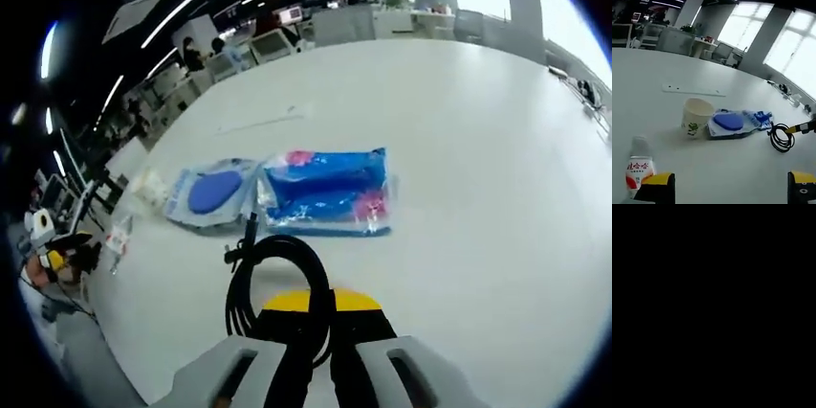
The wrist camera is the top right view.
What would a ruler say the paper cup at (696, 117) is, lengthwise? Say it as you would aloud. Nine centimetres
need width of the paper cup at (696, 117)
Say it as you would aloud. Six centimetres
Which is nearer to the camera, would you say: the small plastic bottle at (639, 167) or the paper cup at (696, 117)? The small plastic bottle
